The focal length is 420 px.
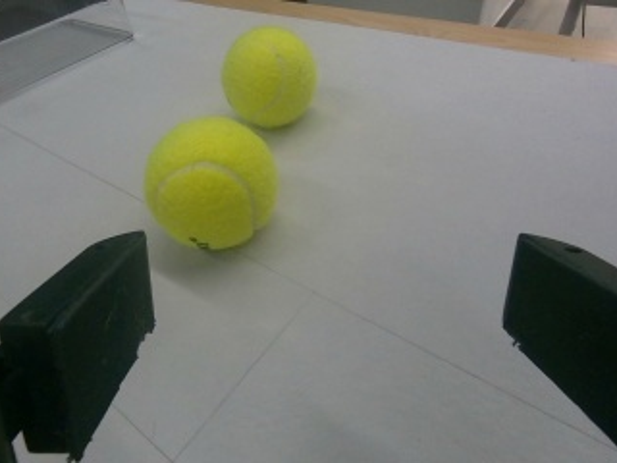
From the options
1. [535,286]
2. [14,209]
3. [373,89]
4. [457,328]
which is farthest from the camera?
[373,89]

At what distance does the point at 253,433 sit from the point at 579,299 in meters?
0.125

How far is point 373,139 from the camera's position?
287mm

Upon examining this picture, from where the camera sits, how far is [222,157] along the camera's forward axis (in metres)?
0.187

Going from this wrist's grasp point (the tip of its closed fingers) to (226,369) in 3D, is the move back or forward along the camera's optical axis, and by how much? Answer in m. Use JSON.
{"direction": "forward", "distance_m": 0.065}

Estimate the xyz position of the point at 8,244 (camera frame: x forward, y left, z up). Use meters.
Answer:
(0.243, 0.181, -0.008)

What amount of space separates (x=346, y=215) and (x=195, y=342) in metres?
0.106

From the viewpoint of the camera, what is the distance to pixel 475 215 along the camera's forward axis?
231mm

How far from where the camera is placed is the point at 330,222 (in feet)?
0.770

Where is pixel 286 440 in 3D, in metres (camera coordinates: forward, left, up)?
(0.156, 0.008, -0.078)

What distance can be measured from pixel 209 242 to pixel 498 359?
0.137 m

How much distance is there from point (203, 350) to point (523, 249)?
0.462 feet

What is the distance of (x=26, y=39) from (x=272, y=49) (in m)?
0.393

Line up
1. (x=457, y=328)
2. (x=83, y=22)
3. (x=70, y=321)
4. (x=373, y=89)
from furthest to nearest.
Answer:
1. (x=83, y=22)
2. (x=373, y=89)
3. (x=457, y=328)
4. (x=70, y=321)

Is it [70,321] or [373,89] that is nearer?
[70,321]

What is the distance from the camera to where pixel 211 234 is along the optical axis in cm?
19.8

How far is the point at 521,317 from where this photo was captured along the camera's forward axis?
92 mm

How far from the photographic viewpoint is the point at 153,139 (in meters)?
0.311

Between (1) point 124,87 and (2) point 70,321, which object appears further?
(1) point 124,87

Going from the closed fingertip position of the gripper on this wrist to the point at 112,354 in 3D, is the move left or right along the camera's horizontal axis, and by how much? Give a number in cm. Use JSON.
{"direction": "left", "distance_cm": 3.9}

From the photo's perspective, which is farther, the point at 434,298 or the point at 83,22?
the point at 83,22

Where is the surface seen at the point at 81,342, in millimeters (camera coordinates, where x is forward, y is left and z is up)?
(64, 36, -18)

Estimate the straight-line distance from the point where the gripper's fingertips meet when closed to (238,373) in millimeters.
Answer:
90

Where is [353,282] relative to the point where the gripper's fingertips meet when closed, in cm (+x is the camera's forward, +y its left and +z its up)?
(9.2, -1.8, -1.8)

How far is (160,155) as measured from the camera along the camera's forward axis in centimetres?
19.1

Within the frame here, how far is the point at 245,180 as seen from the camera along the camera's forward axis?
192 mm

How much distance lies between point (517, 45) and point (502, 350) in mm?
364
